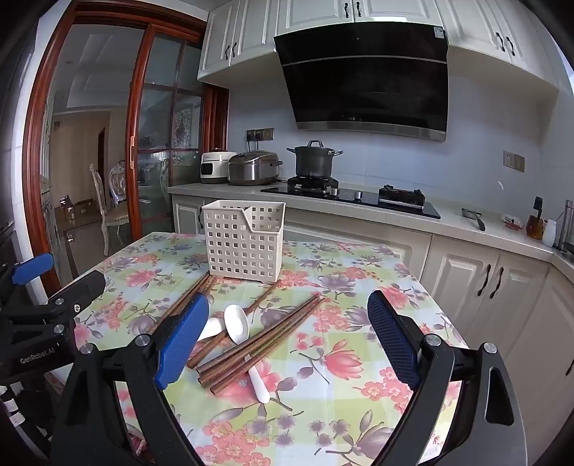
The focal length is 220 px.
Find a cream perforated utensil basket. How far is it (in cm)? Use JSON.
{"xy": [244, 232], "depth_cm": 39.7}
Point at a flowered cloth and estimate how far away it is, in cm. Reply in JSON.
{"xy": [339, 400], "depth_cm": 19.1}
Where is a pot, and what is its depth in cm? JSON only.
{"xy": [314, 162], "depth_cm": 103.8}
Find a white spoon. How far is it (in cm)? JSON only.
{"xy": [236, 319], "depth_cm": 29.6}
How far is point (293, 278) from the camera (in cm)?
45.8
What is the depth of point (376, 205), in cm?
80.3
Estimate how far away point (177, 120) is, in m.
1.40
